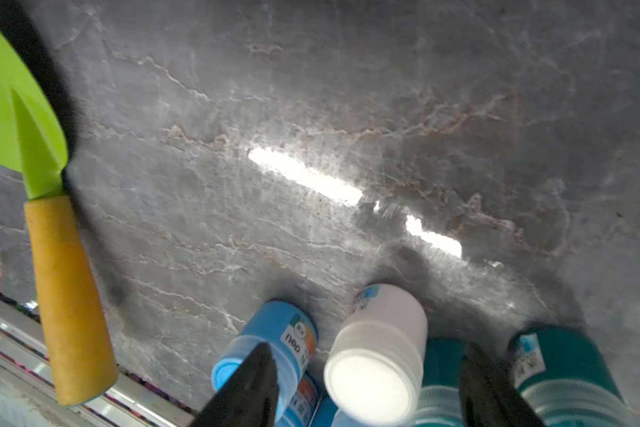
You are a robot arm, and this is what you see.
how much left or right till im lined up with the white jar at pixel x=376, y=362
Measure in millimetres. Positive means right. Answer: 4
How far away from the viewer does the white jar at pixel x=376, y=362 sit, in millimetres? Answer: 104
